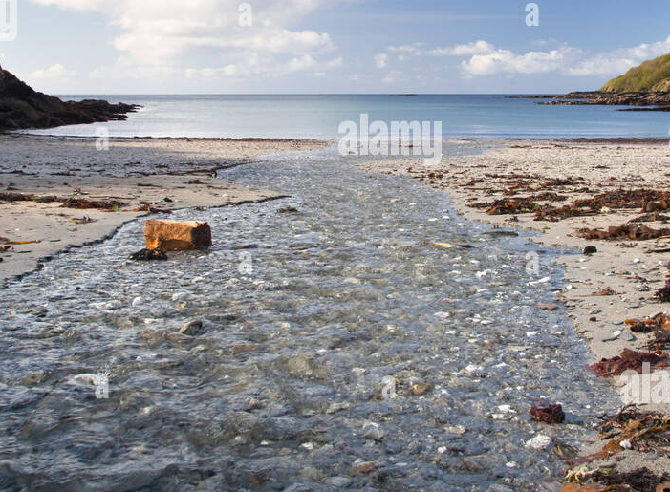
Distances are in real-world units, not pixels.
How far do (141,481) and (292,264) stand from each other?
23.0 feet

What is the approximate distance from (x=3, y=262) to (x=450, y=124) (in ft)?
234

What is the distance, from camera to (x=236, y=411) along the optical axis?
238 inches

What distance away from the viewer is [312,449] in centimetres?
533

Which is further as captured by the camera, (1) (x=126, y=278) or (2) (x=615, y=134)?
(2) (x=615, y=134)

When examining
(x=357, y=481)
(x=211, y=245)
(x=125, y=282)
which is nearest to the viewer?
(x=357, y=481)

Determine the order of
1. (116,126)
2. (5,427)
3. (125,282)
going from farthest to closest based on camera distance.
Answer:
(116,126), (125,282), (5,427)

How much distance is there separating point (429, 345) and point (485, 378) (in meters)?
1.10

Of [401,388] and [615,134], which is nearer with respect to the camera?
[401,388]

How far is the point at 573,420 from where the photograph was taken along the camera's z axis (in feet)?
18.7

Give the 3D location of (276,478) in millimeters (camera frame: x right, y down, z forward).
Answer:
(-437, 1823, 4905)

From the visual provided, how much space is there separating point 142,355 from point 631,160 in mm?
33434

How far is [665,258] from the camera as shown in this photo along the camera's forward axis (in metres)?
11.3

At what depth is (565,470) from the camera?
4.88 metres

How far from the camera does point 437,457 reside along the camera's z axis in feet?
16.9

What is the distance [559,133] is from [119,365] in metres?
64.5

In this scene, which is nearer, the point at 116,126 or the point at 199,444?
the point at 199,444

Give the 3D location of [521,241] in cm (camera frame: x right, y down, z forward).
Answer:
(456, -13, 1379)

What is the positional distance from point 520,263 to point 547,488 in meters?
7.56

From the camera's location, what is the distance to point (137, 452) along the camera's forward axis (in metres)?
5.36

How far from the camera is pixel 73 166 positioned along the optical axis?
98.1 ft

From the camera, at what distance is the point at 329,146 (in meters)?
46.6

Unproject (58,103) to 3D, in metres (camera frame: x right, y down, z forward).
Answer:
(-32.11, -16.98, 69.96)
